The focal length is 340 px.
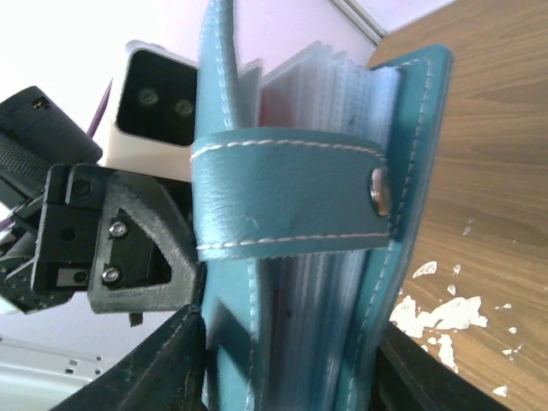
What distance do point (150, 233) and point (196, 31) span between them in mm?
640

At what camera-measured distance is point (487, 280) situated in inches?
10.61

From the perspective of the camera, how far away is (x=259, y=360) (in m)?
0.067

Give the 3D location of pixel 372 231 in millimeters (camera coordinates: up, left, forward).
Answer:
(-4, -18, 61)

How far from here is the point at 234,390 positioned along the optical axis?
2.85 inches

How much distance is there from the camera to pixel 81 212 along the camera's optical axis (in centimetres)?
15.8

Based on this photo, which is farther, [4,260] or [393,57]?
[393,57]

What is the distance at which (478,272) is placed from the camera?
0.279m

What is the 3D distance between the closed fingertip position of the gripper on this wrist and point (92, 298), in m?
0.097

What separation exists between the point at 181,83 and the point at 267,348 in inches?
5.60

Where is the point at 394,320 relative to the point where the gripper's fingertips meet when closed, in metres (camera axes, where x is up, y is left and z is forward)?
(-0.077, -0.115, 0.227)

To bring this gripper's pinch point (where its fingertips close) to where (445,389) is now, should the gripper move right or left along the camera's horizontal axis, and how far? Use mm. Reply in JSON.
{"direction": "right", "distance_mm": 27}

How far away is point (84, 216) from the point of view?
0.522 feet

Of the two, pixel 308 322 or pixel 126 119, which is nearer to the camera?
pixel 308 322

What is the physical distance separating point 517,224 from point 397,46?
0.495m

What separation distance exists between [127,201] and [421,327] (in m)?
0.270

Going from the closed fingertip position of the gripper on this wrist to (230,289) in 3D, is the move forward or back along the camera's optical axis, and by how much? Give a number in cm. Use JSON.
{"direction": "back", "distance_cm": 1.8}

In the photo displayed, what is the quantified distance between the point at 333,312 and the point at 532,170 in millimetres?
305

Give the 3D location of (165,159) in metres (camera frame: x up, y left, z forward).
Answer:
(0.025, 0.058, 0.175)

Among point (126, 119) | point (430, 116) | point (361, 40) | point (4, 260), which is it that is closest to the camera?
point (430, 116)

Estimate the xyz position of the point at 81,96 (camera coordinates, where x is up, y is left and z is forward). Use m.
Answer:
(0.200, 0.351, 0.601)

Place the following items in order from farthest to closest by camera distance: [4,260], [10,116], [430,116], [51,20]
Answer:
[51,20]
[4,260]
[10,116]
[430,116]

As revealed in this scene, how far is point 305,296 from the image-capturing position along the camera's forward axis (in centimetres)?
7.0

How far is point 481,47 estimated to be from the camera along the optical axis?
1.412ft

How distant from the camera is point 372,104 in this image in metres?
0.076

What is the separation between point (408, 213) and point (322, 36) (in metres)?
0.768

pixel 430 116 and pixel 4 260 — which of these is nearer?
pixel 430 116
